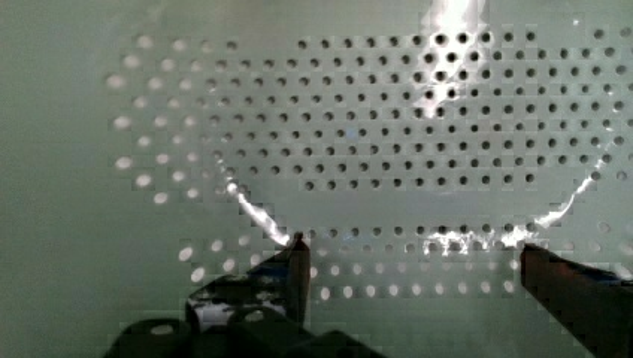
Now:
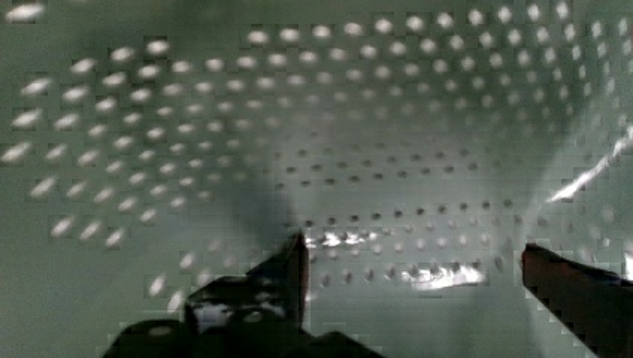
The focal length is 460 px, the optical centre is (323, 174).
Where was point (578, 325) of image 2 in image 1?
on the gripper
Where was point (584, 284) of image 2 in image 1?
on the gripper
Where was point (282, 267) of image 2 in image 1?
on the gripper
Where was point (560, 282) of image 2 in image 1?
on the gripper
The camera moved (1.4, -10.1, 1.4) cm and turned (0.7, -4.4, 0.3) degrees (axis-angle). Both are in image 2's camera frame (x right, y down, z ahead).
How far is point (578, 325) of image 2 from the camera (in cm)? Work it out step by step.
Same point in image 1: it moves with the camera, so can't triangulate
Depth ≈ 13.7 cm
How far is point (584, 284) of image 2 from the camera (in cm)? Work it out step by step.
Same point in image 1: it moves with the camera, so can't triangulate
Depth ≈ 13.4 cm
